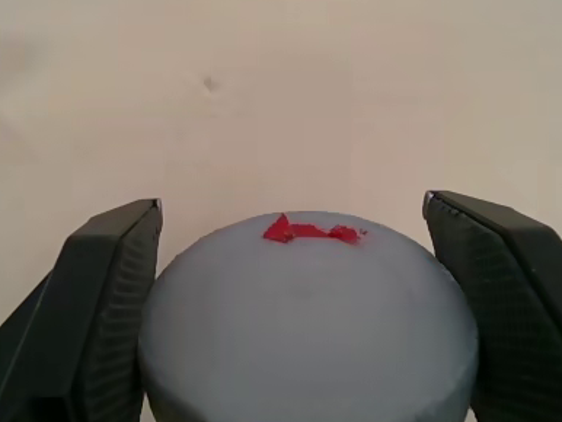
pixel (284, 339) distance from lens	7 cm
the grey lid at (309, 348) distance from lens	7 cm
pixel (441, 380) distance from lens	7 cm
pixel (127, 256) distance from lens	8 cm
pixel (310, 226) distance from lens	9 cm
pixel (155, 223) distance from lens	9 cm
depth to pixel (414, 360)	7 cm
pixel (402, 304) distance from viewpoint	8 cm
